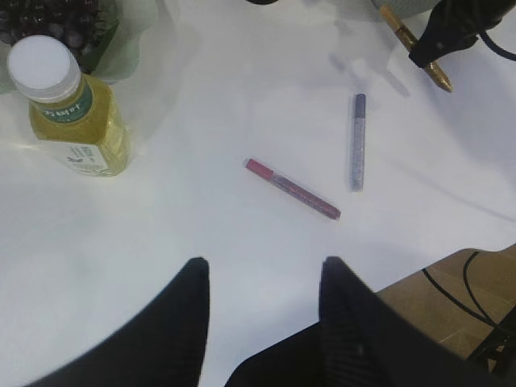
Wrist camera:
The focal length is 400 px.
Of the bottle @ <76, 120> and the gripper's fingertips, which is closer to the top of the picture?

the bottle @ <76, 120>

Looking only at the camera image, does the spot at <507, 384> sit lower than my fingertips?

yes

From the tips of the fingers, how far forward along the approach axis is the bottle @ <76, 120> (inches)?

7.9 in

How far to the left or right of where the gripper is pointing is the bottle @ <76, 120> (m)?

0.144 m left

